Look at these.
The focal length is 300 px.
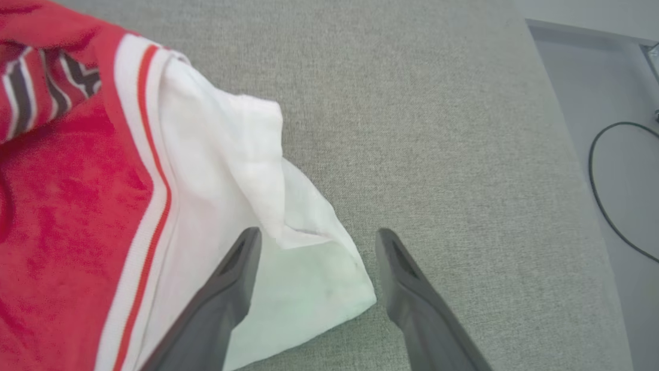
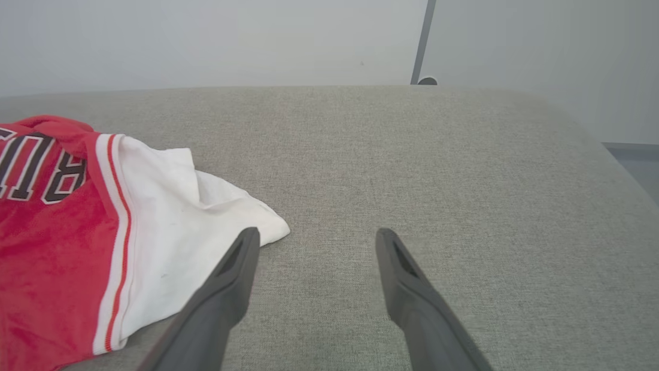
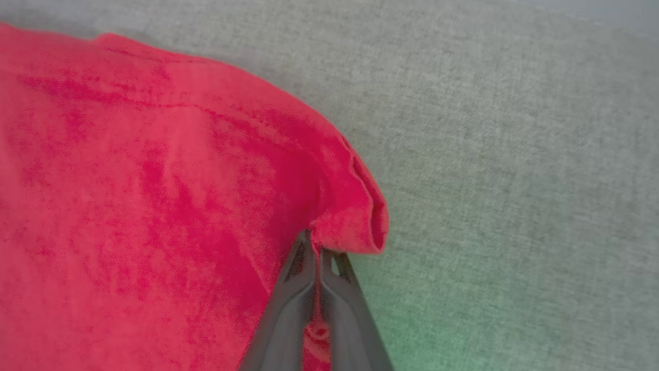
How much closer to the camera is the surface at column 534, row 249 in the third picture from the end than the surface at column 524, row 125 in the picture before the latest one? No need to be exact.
15 centimetres
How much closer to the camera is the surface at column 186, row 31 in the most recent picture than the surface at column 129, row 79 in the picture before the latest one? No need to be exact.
42 centimetres
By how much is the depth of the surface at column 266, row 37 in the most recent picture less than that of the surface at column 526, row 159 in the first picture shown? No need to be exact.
8 centimetres
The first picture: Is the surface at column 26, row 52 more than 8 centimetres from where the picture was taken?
Yes
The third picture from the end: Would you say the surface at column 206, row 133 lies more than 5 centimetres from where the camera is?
Yes
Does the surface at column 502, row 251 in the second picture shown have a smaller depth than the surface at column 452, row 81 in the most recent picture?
No
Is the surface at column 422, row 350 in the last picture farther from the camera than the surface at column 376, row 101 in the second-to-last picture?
No
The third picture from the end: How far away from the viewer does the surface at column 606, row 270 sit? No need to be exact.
Approximately 20 centimetres
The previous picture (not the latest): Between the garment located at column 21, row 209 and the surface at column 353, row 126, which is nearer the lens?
The garment located at column 21, row 209
